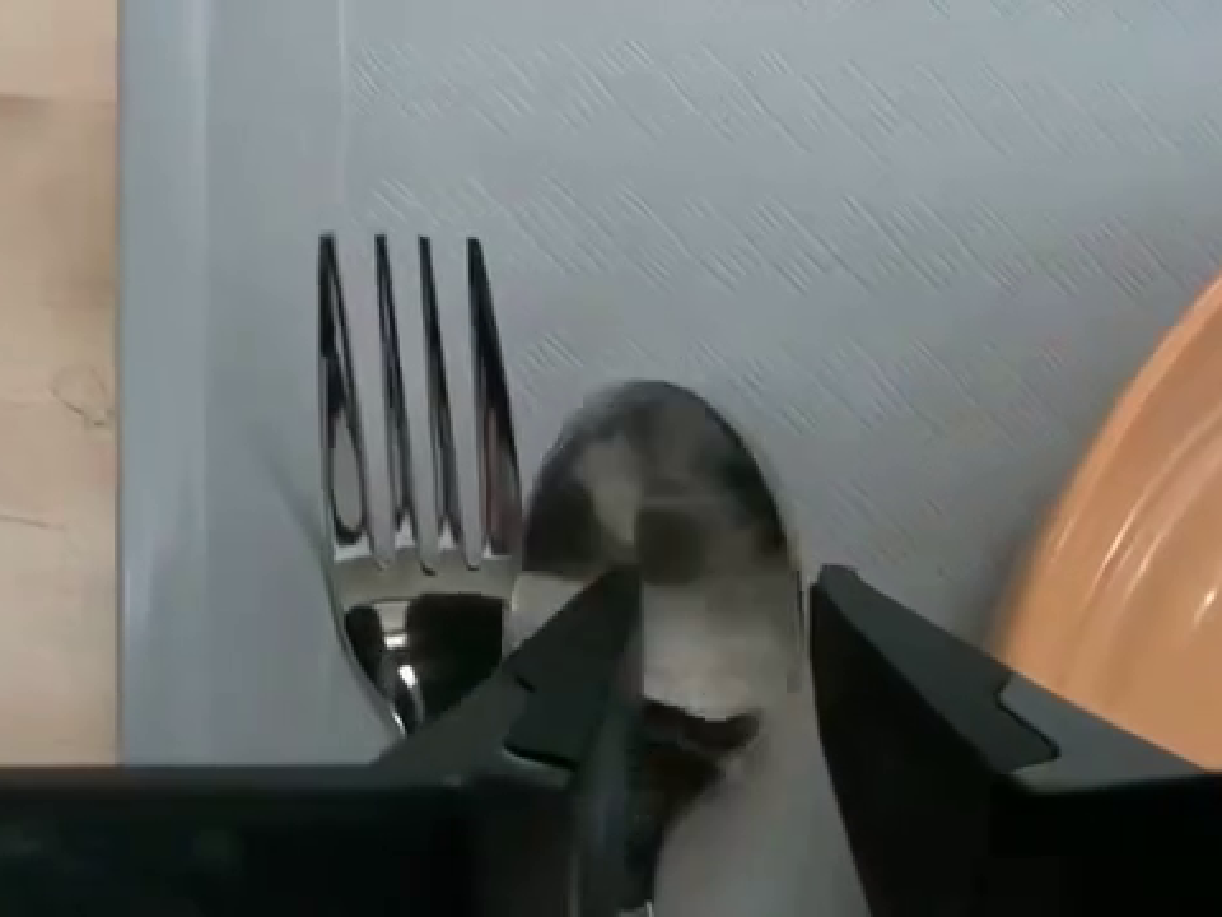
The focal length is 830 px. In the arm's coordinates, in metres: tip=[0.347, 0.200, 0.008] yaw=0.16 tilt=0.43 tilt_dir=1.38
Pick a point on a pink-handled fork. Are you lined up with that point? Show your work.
Pink-handled fork: pixel (441, 627)
Where the gripper would land: (720, 596)
Error right in the image: about -0.041 m
Error up in the image: about -0.004 m
Image right, in the arm's axes = (cos(yaw), sin(yaw)) = (cos(0.16), sin(0.16)) = (0.987, 0.159)
Image up, in the arm's axes = (-sin(yaw), cos(yaw)) = (-0.159, 0.987)
Move = error right * image right + error up * image up = -0.041 * (0.987, 0.159) + (-0.004) * (-0.159, 0.987) = (-0.040, -0.010) m
Target = tip + move = (0.347, 0.200) + (-0.040, -0.010) = (0.307, 0.190) m
Length of the move = sqrt((-0.040)^2 + (-0.010)^2) = 0.041 m
Lined up (within 0.02 m)? 0.041 >= 0.02, so no
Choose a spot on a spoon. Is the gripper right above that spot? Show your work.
Spoon: pixel (660, 546)
Where the gripper would land: (720, 596)
Error right in the image: about -0.009 m
Error up in the image: about 0.008 m
Image right, in the arm's axes = (cos(yaw), sin(yaw)) = (cos(0.16), sin(0.16)) = (0.987, 0.159)
Image up, in the arm's axes = (-sin(yaw), cos(yaw)) = (-0.159, 0.987)
Move = error right * image right + error up * image up = -0.009 * (0.987, 0.159) + 0.008 * (-0.159, 0.987) = (-0.010, 0.006) m
Target = tip + move = (0.347, 0.200) + (-0.010, 0.006) = (0.337, 0.206) m
Length of the move = sqrt((-0.010)^2 + 0.006^2) = 0.012 m
Lined up (within 0.02 m)? 0.012 < 0.02, so yes
